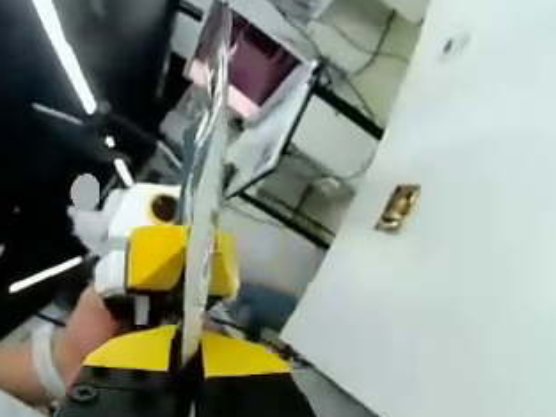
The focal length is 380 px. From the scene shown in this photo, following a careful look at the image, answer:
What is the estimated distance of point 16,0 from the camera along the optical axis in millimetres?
1976

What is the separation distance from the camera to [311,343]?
0.419 metres

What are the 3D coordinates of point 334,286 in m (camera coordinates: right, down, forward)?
(0.072, 0.096, 0.456)

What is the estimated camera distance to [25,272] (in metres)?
4.229

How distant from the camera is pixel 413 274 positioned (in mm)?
338

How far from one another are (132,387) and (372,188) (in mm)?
476

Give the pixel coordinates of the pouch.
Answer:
(205,167)

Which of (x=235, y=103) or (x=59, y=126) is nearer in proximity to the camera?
(x=235, y=103)

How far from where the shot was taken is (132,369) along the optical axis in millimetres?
83

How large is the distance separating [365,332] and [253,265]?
1.433 meters

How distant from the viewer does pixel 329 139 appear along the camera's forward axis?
203.5 centimetres

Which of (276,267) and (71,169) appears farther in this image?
(71,169)

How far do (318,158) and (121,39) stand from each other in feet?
4.550

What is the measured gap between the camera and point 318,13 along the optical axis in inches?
127.21

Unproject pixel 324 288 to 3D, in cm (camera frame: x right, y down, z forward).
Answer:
(6.2, 10.3, 47.8)

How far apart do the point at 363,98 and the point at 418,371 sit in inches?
123.74

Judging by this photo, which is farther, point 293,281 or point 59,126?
point 293,281

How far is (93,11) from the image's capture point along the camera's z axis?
68.8 centimetres
